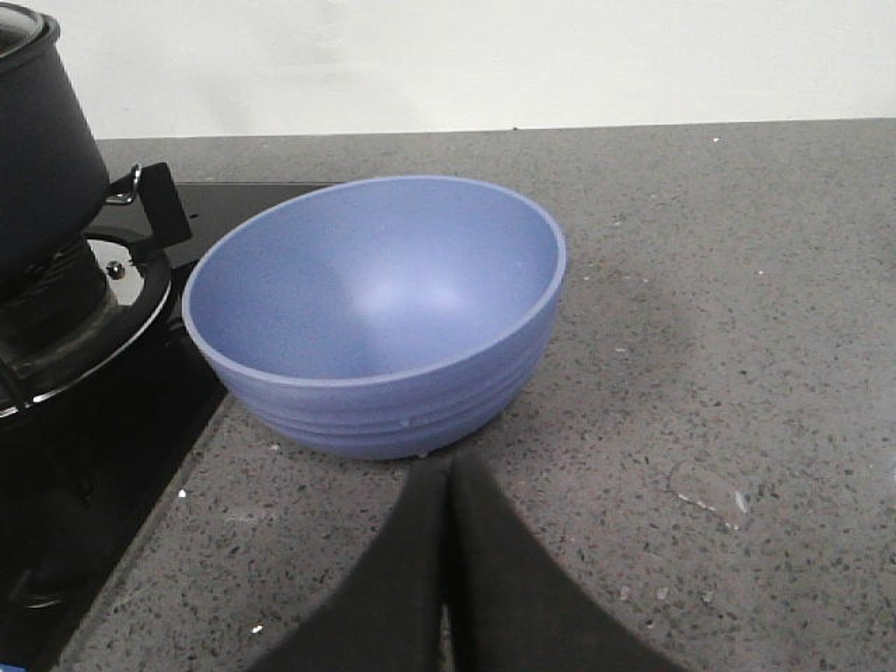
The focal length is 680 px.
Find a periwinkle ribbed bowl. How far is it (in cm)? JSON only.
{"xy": [374, 314], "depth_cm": 33.8}
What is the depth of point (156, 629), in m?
0.24
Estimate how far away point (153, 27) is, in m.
0.56
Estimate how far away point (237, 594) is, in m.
0.24
